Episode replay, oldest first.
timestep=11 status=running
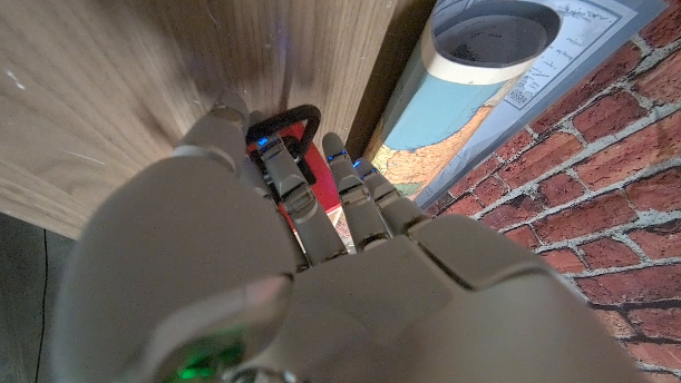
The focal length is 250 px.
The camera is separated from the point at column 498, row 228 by 29.3 inches.
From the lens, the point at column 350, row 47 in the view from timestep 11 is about 7.9 inches away.
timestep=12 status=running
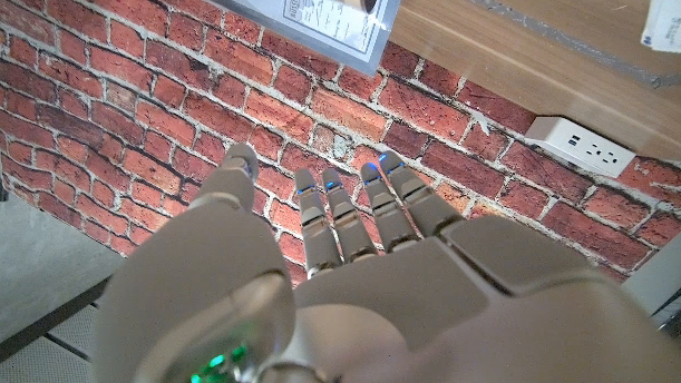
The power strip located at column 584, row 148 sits 18.7 inches from the camera.
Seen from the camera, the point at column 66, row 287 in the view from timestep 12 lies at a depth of 46.5 inches.
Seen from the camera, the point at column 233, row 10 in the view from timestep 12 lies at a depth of 13.3 inches.
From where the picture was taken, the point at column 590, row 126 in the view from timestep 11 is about 19.3 inches away.
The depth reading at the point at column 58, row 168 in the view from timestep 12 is 29.0 inches.
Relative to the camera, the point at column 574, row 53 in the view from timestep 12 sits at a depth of 11.3 inches.
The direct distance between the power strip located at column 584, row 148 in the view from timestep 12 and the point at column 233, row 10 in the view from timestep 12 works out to 24.9 inches.
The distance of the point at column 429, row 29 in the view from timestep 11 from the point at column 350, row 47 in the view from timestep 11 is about 2.3 inches.
